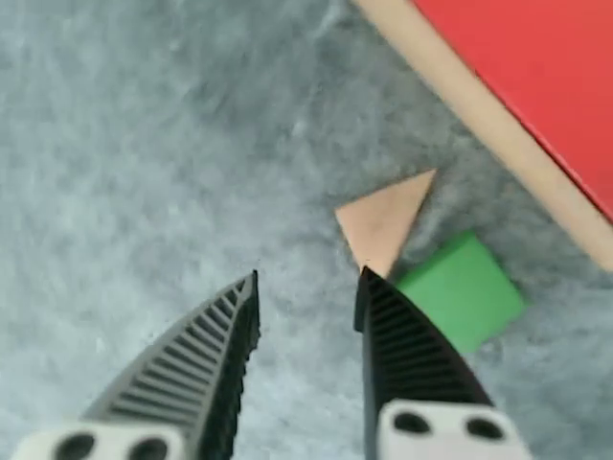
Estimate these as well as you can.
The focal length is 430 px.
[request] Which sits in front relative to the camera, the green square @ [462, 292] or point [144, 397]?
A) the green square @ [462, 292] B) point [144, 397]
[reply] B) point [144, 397]
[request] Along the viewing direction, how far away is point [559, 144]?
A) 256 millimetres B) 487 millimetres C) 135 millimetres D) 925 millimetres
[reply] C) 135 millimetres
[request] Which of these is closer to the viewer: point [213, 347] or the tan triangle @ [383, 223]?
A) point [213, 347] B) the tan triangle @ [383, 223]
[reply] A) point [213, 347]
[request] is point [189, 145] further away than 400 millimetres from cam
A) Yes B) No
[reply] B) No
